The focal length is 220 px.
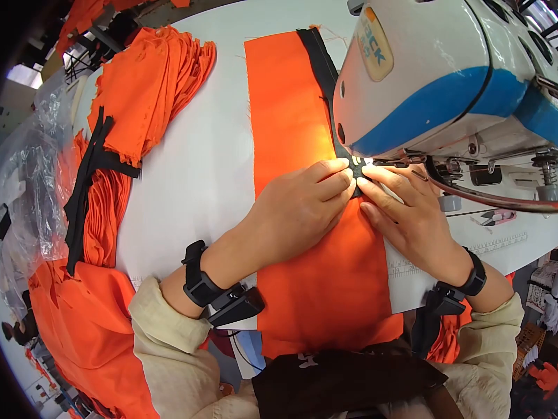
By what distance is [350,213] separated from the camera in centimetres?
23.5

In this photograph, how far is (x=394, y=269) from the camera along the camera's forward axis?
234 mm

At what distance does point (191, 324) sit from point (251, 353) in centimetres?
38.5

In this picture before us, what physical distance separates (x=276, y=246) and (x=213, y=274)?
0.070 meters

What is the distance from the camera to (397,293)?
233 millimetres

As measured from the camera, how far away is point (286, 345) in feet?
1.088

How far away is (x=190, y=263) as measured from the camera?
207 mm

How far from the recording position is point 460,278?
171 millimetres

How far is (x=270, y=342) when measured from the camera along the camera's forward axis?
1.213 ft

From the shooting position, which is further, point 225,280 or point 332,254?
point 332,254

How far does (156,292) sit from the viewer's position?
200mm

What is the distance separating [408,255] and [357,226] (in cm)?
6.8

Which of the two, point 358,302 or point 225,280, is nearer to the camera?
point 225,280

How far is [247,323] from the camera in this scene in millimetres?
253

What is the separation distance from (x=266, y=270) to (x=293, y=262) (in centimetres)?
3.5

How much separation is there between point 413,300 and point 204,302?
0.863 ft

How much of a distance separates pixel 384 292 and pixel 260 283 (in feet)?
0.510

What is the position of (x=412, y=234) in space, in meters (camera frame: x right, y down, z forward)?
(0.128, 0.023, 0.177)

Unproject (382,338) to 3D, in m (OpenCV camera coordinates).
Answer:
(0.189, 0.241, 0.314)

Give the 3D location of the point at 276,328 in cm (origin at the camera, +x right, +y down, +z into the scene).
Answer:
(-0.7, 15.3, 24.6)
